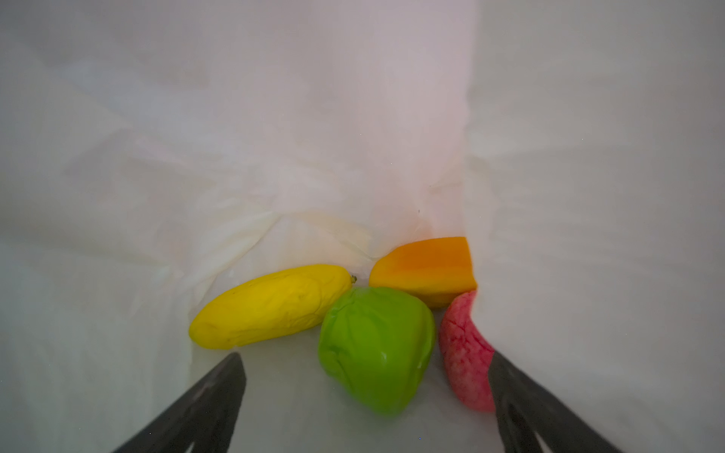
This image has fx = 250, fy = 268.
### Which sits closer to the camera, the cracked pink-red round fruit at x=466, y=351 or the wrinkled yellow oblong fruit at x=280, y=304, in this frame?
cracked pink-red round fruit

### The wrinkled yellow oblong fruit at x=280, y=304 — real length (mm)?
128

### Would you say the soft green toy fruit at x=378, y=324 is wider than 150 millimetres? Reply YES or NO.
NO.

